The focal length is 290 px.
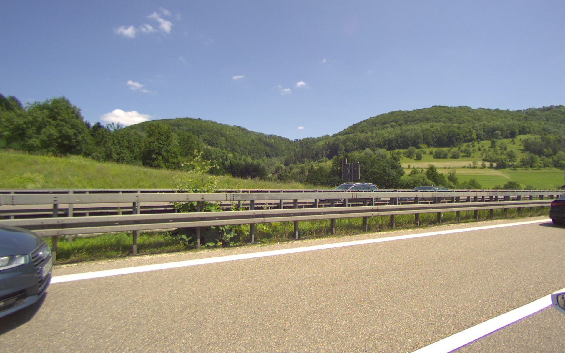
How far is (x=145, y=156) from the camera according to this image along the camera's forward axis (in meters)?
57.8

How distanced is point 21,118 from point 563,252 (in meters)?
57.6

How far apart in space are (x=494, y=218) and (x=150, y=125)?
5853 cm

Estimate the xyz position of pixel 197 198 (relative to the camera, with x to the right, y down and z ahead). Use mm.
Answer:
(-1970, 423, 6546)

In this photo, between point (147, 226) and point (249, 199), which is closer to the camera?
point (147, 226)

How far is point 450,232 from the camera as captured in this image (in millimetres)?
8351

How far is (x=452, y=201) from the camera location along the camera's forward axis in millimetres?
11261

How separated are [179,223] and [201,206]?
1.35 m

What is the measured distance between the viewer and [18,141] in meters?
42.4

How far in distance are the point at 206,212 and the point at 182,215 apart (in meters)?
0.52

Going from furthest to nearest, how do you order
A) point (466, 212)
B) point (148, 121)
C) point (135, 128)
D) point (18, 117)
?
point (148, 121), point (135, 128), point (18, 117), point (466, 212)

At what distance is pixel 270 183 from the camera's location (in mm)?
33535

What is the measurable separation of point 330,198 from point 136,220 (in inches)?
206

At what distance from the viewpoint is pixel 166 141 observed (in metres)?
58.3

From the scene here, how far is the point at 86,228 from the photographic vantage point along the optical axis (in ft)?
17.4

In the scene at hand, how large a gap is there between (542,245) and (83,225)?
395 inches

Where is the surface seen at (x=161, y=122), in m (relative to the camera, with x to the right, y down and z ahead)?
(-24.90, -10.97, 58.58)

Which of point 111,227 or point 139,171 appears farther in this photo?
point 139,171

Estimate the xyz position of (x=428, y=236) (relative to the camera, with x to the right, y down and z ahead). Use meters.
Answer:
(3.85, 1.50, 7.79)

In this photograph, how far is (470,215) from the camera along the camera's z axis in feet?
42.0

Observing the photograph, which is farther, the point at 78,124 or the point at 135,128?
the point at 135,128

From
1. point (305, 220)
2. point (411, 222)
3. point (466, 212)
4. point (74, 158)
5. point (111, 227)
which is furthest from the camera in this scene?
point (74, 158)

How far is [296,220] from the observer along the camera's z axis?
8845 mm
